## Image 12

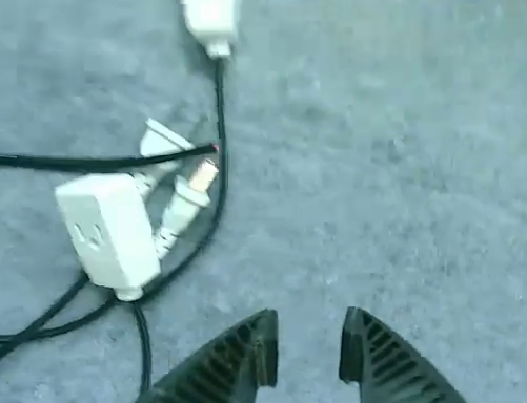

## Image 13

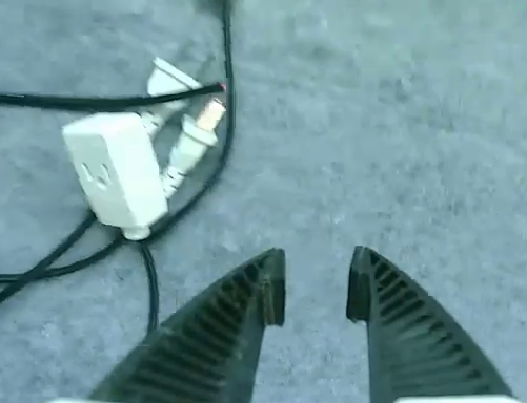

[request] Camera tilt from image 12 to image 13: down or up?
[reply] down
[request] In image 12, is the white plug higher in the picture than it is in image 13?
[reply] no
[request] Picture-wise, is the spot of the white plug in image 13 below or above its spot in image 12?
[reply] above
